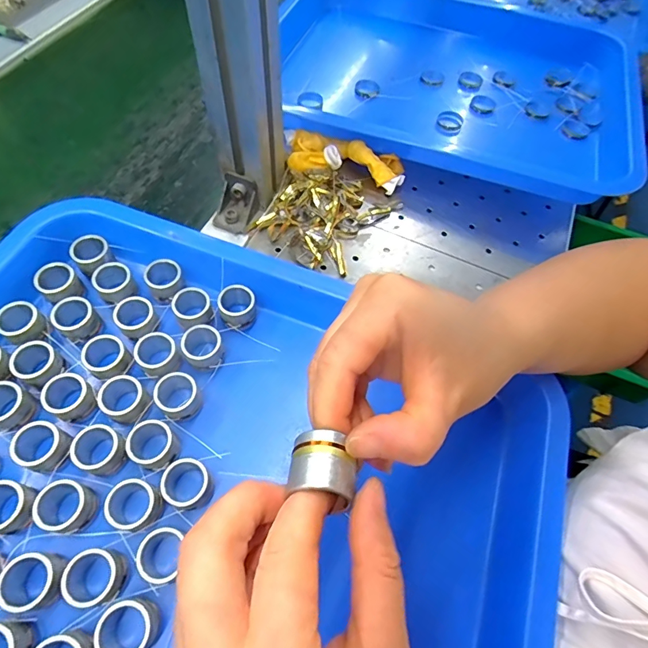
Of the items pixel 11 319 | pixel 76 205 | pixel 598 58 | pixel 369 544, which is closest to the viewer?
pixel 369 544

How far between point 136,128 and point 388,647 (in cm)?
45.7

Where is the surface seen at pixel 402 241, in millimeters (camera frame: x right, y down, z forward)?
(66, -70, 367)

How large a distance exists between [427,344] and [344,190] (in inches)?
9.25

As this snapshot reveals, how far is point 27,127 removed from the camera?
1.397 ft

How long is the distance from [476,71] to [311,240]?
316 mm

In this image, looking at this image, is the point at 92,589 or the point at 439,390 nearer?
the point at 439,390

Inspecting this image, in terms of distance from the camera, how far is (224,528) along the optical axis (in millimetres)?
137

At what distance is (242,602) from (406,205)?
1.089ft

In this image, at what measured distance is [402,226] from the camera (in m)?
0.375

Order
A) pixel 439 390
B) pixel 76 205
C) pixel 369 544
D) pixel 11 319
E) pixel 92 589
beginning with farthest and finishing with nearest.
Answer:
pixel 76 205
pixel 11 319
pixel 92 589
pixel 439 390
pixel 369 544

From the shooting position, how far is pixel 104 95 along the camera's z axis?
1.489 feet

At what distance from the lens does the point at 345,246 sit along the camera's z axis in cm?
35.7

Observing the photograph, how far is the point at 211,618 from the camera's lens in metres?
0.121

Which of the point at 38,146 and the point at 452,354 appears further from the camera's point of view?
the point at 38,146

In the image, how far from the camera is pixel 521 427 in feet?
0.928

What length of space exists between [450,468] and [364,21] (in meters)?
0.547

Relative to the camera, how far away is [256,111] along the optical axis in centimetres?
29.7

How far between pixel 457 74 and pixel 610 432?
0.397m

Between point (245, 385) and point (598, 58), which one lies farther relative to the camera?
point (598, 58)

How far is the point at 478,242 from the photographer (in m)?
0.375

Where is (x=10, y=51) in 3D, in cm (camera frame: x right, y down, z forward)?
(-33.3, -28.8, 46.0)

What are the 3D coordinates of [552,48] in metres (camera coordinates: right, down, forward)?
(0.279, -0.336, 0.529)
